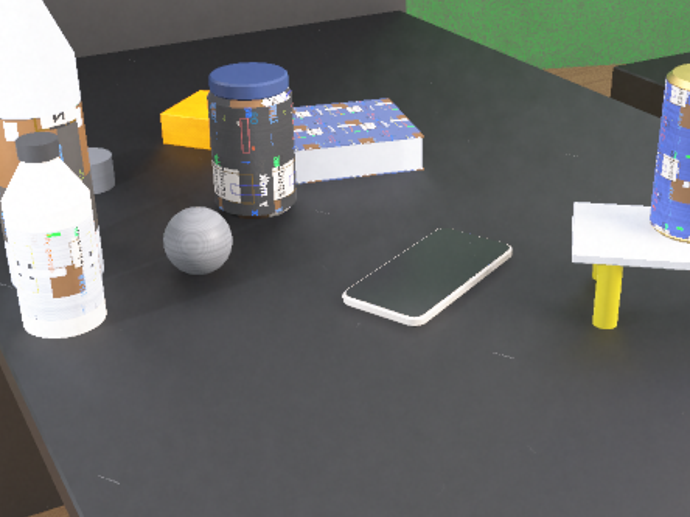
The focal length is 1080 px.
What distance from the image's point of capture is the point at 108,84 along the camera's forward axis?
1396 millimetres

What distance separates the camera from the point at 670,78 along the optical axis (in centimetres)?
77.7

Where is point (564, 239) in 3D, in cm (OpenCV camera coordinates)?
(19.5, -1.7, 95.9)

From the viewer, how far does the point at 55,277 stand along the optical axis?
2.631ft

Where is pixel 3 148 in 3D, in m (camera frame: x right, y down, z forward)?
(-0.260, -0.084, 0.835)

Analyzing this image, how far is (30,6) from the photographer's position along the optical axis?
2.652 feet

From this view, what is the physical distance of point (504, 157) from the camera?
1141 mm

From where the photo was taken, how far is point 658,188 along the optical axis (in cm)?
80.9

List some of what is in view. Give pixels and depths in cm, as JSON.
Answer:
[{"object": "jar", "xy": [252, 140], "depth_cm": 97.2}, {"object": "ball", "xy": [198, 241], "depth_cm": 87.9}, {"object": "bottle", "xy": [52, 242], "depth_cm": 79.0}]

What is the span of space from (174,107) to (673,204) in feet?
1.970

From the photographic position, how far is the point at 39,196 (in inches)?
30.70

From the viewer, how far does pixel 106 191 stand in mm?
1079

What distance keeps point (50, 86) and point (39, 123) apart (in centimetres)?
3.0

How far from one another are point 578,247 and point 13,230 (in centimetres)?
41.5
